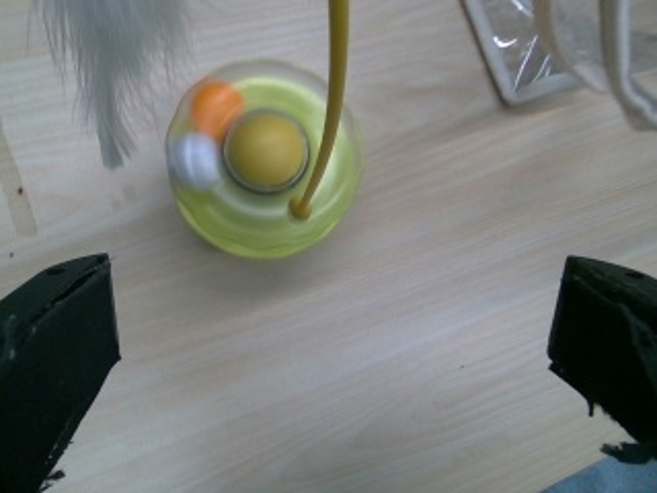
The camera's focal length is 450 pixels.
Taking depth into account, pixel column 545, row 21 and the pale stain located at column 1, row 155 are 26.1 centimetres apart.
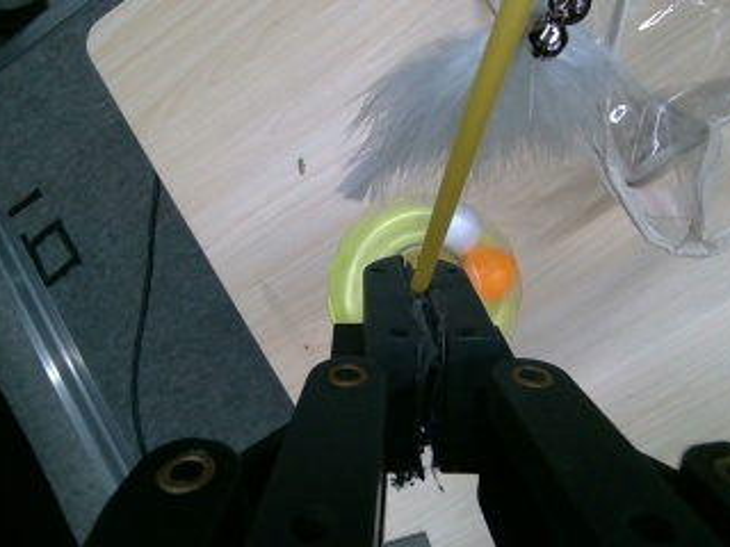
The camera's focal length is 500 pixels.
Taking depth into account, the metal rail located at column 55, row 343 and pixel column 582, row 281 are 120.7 centimetres apart.
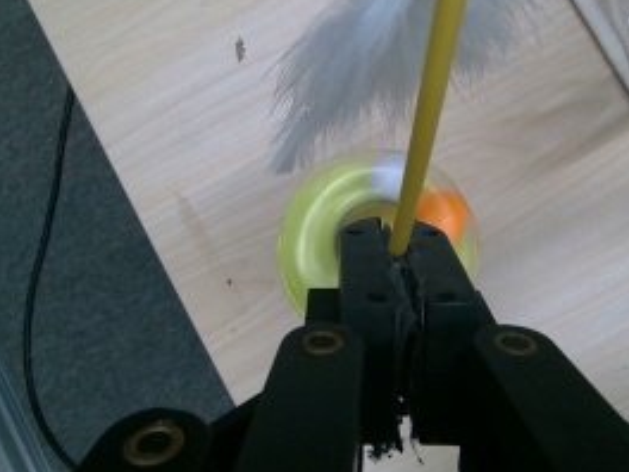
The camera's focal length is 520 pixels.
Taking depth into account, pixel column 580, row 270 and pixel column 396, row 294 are 27.3 centimetres apart.
